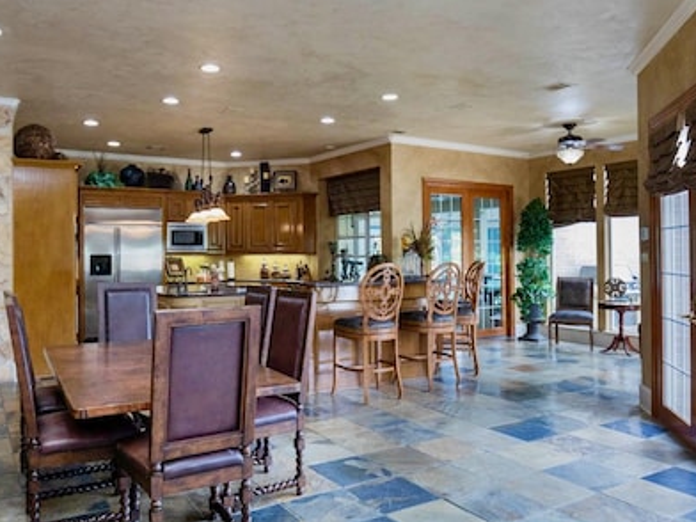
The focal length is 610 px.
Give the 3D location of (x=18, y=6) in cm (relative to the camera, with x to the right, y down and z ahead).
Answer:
(-196, -152, 349)

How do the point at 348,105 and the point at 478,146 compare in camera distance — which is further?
the point at 478,146

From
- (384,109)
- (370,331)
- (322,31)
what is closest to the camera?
(322,31)

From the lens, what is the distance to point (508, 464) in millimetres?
3760

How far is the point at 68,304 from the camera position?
606 centimetres

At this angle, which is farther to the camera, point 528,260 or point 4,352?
point 528,260

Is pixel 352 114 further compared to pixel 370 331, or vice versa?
pixel 352 114

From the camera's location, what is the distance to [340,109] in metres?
6.27

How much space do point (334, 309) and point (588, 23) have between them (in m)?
3.18

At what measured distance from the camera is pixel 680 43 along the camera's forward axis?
13.0ft

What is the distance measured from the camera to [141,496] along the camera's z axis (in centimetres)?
334

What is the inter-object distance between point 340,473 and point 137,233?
558 centimetres

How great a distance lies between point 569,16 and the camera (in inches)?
155

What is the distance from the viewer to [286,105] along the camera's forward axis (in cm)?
605

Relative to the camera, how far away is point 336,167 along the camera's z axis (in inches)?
347

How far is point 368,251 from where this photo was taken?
8.65 meters

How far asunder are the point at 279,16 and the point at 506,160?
235 inches

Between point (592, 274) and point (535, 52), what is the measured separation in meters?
4.84

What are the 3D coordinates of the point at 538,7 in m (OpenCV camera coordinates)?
(1.17, -1.56, 3.77)

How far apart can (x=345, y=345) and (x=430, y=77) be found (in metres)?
2.56

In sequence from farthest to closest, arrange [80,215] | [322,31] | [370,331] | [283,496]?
1. [80,215]
2. [370,331]
3. [322,31]
4. [283,496]

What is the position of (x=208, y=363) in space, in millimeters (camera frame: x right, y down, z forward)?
(-540, 392, 2351)

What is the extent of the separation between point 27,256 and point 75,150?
9.63ft
